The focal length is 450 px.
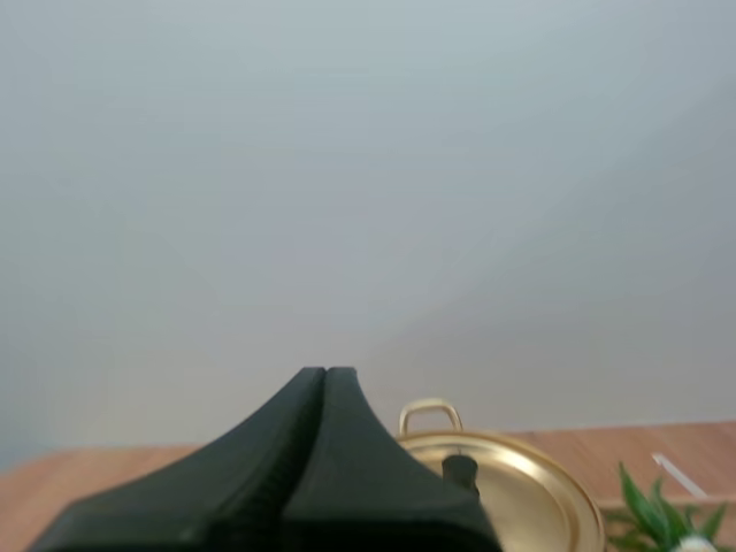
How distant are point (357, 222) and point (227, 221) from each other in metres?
0.128

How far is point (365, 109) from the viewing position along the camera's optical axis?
41.7cm

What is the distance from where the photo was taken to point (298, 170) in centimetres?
42.9

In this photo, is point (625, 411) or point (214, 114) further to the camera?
point (625, 411)

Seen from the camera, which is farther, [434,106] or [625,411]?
[625,411]

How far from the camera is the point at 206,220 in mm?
439

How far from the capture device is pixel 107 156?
42.2cm

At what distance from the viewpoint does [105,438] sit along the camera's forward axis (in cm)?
49.3

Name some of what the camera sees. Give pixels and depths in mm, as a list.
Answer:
- lid (523, 495): 296 mm

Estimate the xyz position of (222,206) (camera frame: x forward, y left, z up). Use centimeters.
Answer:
(43.6, 15.0, 6.7)

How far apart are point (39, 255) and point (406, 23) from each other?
42.2cm

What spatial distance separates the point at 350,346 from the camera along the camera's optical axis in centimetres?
47.6

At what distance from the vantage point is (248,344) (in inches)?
18.60

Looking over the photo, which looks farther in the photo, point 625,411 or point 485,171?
point 625,411

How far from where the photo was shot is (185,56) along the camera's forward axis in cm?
40.3

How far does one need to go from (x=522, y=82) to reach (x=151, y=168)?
0.360m

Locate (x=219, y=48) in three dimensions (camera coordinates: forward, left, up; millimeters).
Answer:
(402, 142, 205)

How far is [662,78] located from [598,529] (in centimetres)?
39.6
